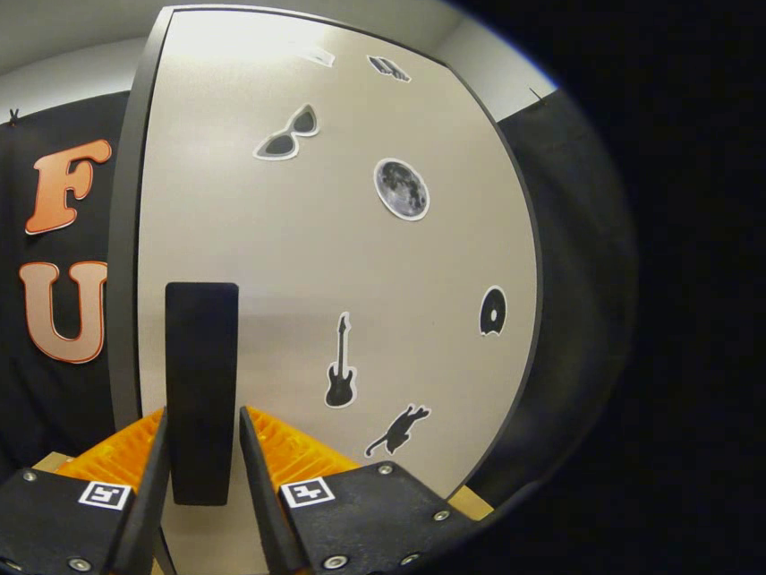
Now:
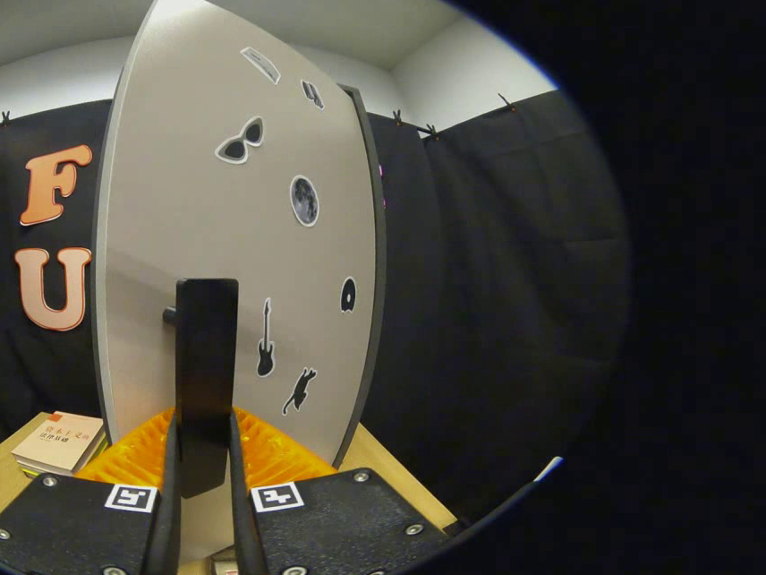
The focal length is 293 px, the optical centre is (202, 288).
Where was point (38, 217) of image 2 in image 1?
[47, 224]
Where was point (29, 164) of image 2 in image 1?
[38, 163]
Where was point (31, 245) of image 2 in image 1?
[39, 259]
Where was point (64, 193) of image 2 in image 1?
[78, 194]
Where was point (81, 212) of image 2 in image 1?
[98, 217]
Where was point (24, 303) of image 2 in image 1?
[30, 327]
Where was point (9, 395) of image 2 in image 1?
[15, 425]
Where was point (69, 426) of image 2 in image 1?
hidden
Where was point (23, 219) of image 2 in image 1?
[30, 228]
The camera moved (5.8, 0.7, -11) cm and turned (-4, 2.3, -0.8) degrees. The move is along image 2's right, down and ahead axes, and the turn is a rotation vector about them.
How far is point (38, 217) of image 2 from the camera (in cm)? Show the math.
Match in image 1: (47, 224)
Lens distortion: too large to triangulate
Estimated depth: about 80.6 cm
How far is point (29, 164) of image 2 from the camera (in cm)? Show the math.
Match in image 1: (38, 163)
Lens distortion: too large to triangulate
Estimated depth: about 80.7 cm
